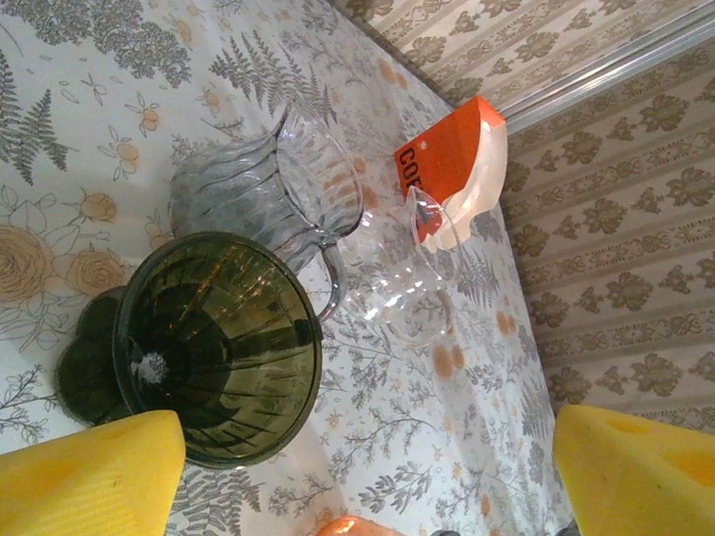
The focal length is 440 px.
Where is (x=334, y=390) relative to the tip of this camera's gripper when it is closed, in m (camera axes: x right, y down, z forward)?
(-0.023, 0.064, 0.257)

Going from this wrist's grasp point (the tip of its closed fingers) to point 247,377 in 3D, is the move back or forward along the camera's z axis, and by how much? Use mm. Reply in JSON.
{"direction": "forward", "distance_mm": 143}

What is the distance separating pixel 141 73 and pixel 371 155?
0.877ft

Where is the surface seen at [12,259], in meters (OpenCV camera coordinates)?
(-0.168, -0.004, 0.208)

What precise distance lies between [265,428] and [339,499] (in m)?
0.152

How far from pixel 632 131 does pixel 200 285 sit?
82.2 cm

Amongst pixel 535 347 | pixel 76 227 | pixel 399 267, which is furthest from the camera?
pixel 535 347

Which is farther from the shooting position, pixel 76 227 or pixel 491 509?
pixel 491 509

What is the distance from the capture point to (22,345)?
0.201 meters

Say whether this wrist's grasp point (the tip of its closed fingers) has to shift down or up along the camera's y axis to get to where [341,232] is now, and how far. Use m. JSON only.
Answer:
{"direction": "up", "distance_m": 0.056}

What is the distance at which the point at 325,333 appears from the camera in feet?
1.189

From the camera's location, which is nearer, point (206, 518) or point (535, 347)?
point (206, 518)

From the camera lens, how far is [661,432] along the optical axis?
0.244ft

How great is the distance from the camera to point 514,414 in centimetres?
61.1

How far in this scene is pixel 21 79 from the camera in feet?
0.769

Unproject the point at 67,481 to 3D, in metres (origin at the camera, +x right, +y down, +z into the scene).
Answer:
(-0.043, 0.031, 0.064)

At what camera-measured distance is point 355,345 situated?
0.387m

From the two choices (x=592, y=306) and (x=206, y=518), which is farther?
(x=592, y=306)

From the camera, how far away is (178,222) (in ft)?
0.859

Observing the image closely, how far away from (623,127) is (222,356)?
0.819 m

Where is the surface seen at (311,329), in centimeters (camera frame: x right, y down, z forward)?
(-2.7, 3.3, 23.8)

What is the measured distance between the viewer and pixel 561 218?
82.5cm

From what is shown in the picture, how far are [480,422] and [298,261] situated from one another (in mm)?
367

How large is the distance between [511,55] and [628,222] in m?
0.354

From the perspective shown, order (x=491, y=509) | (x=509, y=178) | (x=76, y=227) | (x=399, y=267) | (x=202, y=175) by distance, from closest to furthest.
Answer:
(x=76, y=227)
(x=202, y=175)
(x=399, y=267)
(x=491, y=509)
(x=509, y=178)

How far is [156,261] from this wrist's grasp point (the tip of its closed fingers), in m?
0.124

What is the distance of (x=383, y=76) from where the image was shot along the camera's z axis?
600mm
